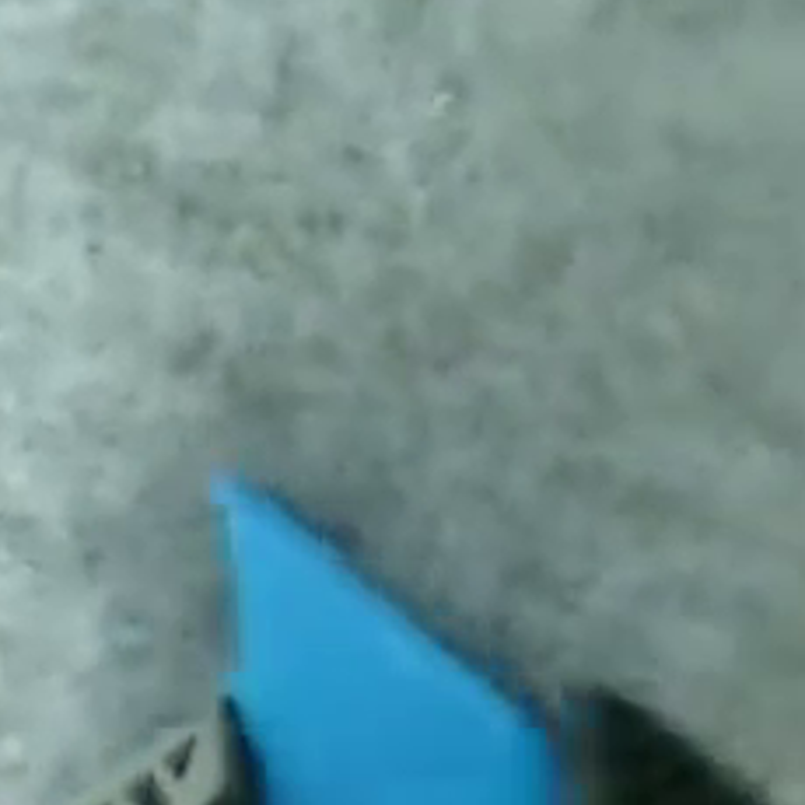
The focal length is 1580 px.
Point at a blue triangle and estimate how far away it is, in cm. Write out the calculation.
Location: (365, 775)
Edges: (259, 787), (559, 758)
Size in the image = √((559 - 259)² + (787 - 758)²) = 301 px
Real size ≈ 2.2 cm
Depth = focal length · real size / size in the image = 1580 · 2.2 / 301 = 11.5 cm
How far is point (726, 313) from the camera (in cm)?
11.3
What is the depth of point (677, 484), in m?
0.117
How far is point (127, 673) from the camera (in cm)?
11.8
